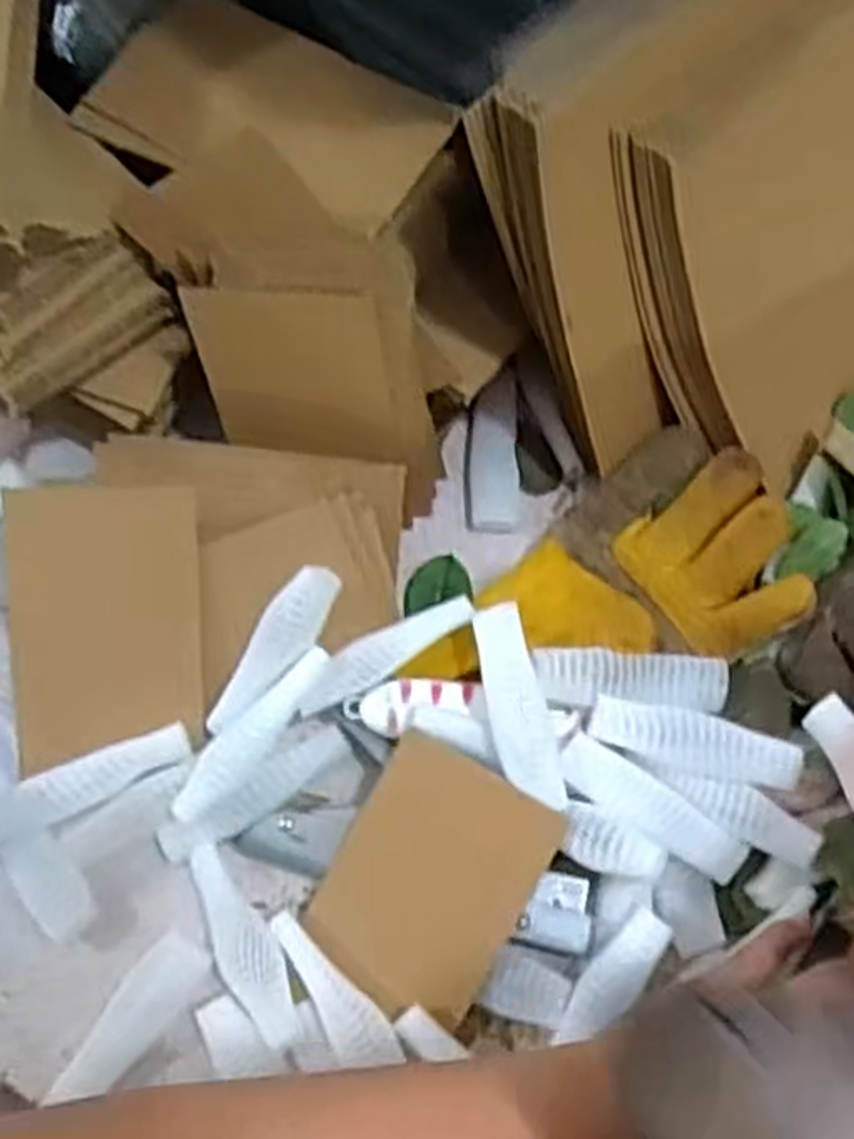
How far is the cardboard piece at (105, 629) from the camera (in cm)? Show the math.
Edge pixels: (88, 482), (88, 754)
Physical span ≈ 13.0 cm
Span in the image = 754 - 482 = 272 px
Focal length ≈ 1080 px
Depth = focal length × physical span / span in the image = 1080 × 13.0 / 272 = 51.6 cm
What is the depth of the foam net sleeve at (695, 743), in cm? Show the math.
Edge pixels: (589, 718), (803, 768)
Physical span ≈ 9.5 cm
Span in the image = √((803 - 589)² + (768 - 718)²) = 220 px
Depth = focal length × physical span / span in the image = 1080 × 9.5 / 220 = 46.6 cm
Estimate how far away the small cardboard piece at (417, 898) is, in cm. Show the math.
Edge pixels: (493, 771), (367, 995)
Physical span ≈ 11.0 cm
Span in the image = √((493 - 367)² + (995 - 771)²) = 257 px
Depth = focal length × physical span / span in the image = 1080 × 11.0 / 257 = 46.2 cm
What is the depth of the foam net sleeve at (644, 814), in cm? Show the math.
Edge pixels: (560, 750), (742, 865)
Physical span ≈ 9.2 cm
Span in the image = √((742 - 560)² + (865 - 750)²) = 215 px
Depth = focal length × physical span / span in the image = 1080 × 9.2 / 215 = 46.2 cm
